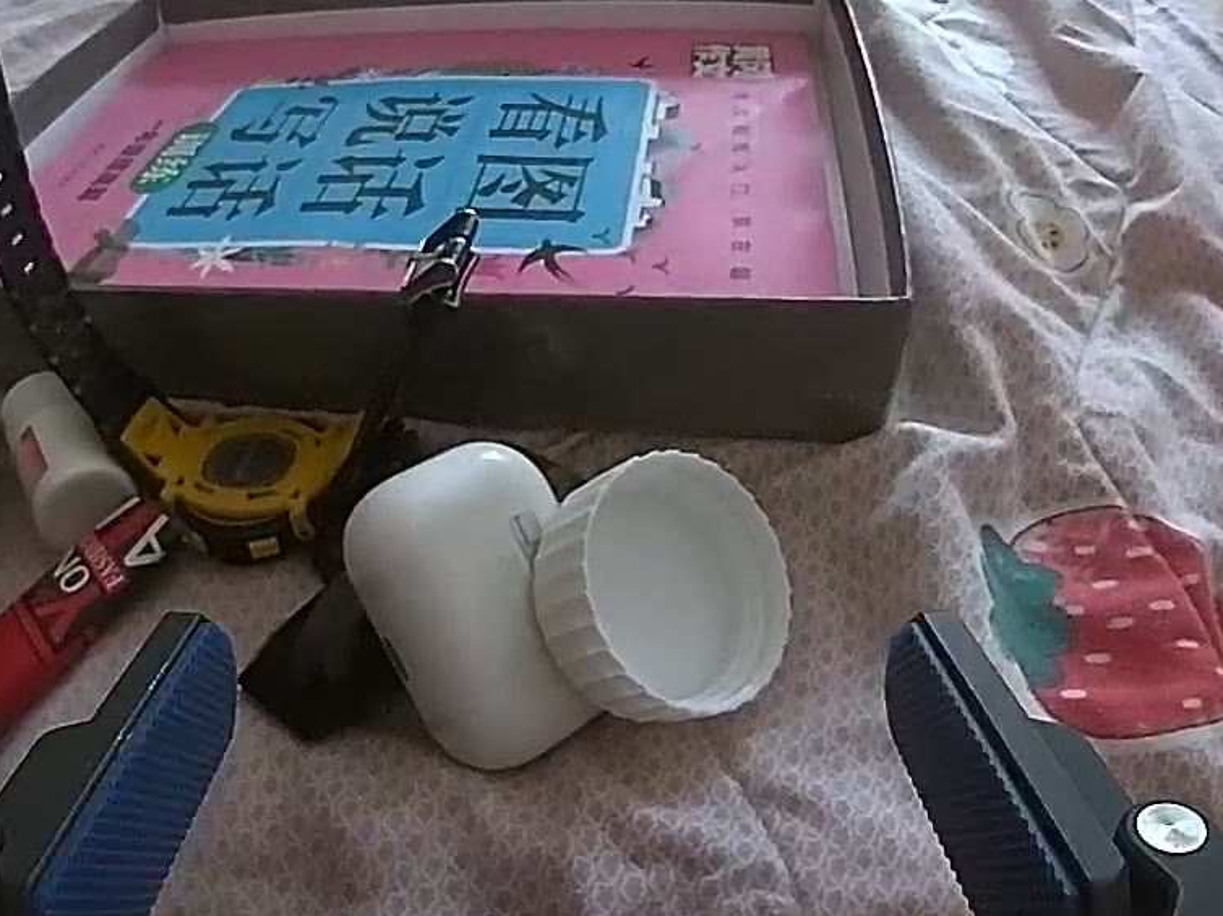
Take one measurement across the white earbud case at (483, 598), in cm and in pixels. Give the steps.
True size: about 5.8 cm
Edges: (413, 466), (559, 741)
Size in pixels = sqrt((559 - 413)^2 + (741 - 466)^2) = 311 px
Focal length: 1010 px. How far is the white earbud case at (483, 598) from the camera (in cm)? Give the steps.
Depth = focal length * true size / size in pixels = 1010 * 5.8 / 311 = 18.8 cm
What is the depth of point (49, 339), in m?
0.21
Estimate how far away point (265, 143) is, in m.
0.34
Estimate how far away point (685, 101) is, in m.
0.34
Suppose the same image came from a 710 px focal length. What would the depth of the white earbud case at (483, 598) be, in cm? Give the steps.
Depth = focal length * true size / size in pixels = 710 * 5.8 / 311 = 13.2 cm
